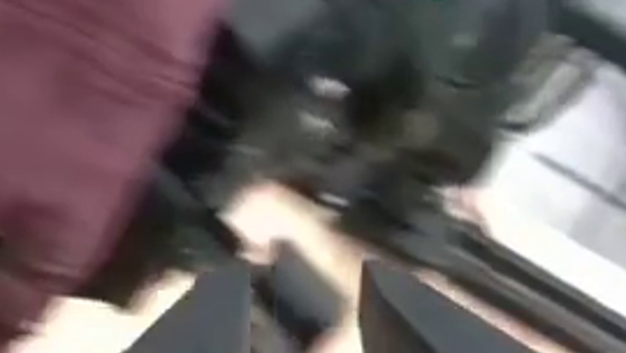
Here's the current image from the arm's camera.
The surface at (91, 26) closer than 24 cm to the lens? Answer in JSON.
Answer: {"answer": true}
Work out how far the surface at (110, 5) is from the camera's viewpoint. In cm, please. Answer in JSON.
Answer: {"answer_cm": 15}
The surface at (295, 77) is how far from the surface at (26, 91)? In cm, please. Answer in JSON.
Answer: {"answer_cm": 10}
Would the surface at (295, 77) be more than 10 cm from the camera in this shot? Answer in JSON.
Answer: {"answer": true}
how about the surface at (151, 245), is it farther than 30 cm from the camera
Answer in JSON.
Answer: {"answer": false}
